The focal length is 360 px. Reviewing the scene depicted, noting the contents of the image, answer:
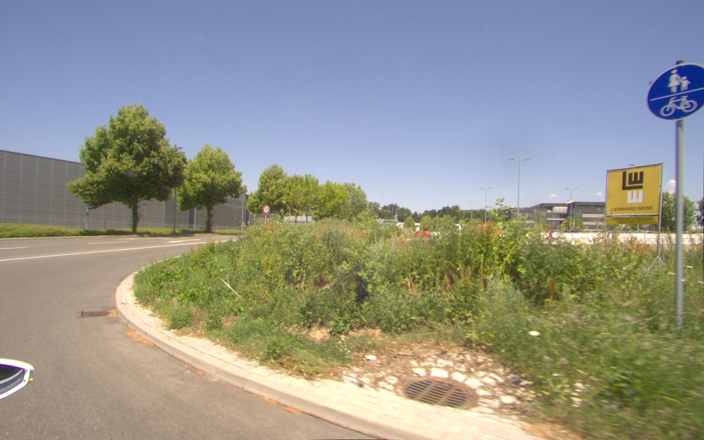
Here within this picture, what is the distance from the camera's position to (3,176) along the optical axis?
113 ft

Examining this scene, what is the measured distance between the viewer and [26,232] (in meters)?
25.1

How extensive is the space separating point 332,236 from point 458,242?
2.97 meters

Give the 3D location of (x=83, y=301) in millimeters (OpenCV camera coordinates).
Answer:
(-5716, 1522, 7641)

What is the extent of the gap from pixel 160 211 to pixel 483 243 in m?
50.3

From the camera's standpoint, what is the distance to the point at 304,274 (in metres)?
7.49

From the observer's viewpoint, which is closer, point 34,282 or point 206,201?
point 34,282

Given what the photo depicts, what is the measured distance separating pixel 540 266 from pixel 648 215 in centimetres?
565

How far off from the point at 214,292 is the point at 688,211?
86.6 m

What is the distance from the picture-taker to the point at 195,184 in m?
36.6

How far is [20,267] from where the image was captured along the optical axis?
11.8 metres

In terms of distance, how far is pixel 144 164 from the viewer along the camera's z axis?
1095 inches

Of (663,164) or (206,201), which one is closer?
(663,164)

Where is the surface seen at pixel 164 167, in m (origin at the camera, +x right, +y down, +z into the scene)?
(-14.91, -4.57, 28.61)

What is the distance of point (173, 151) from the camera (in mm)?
30474

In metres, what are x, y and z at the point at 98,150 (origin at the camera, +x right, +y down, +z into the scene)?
(-19.62, -5.62, 27.76)

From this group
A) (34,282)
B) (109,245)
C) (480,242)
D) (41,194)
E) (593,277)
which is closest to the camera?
(593,277)

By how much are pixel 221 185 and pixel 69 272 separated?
2929 centimetres

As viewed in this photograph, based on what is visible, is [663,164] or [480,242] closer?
[480,242]

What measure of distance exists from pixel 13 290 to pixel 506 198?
11.7 meters

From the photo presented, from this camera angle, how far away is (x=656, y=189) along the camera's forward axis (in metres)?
8.92

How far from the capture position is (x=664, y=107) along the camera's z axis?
4.07m

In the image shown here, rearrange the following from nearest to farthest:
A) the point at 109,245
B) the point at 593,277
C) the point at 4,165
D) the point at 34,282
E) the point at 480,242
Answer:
the point at 593,277
the point at 480,242
the point at 34,282
the point at 109,245
the point at 4,165
